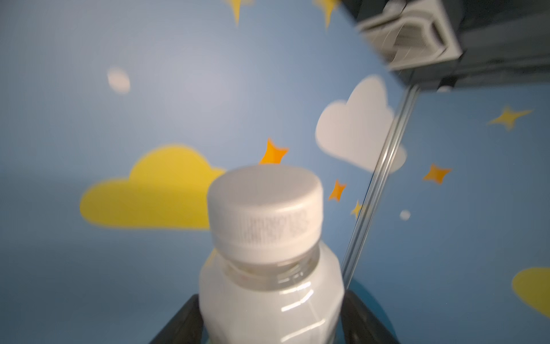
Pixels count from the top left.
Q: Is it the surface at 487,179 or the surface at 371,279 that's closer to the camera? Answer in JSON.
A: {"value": "surface at 487,179"}
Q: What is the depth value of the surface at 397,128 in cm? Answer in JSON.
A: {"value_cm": 58.4}
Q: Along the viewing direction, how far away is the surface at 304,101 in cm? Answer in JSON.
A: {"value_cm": 37.9}
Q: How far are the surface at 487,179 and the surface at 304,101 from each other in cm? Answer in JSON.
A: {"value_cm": 47.3}
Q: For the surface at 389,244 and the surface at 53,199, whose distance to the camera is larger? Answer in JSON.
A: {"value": "surface at 389,244"}
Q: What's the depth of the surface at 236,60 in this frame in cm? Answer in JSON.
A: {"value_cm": 28.8}
